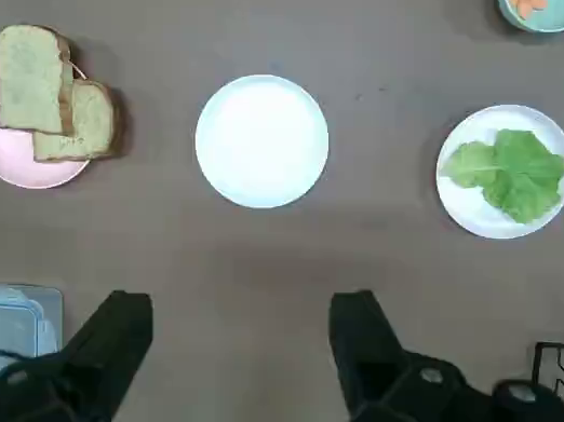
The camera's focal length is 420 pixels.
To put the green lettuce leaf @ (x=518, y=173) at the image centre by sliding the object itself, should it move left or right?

left

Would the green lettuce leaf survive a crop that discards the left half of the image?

yes

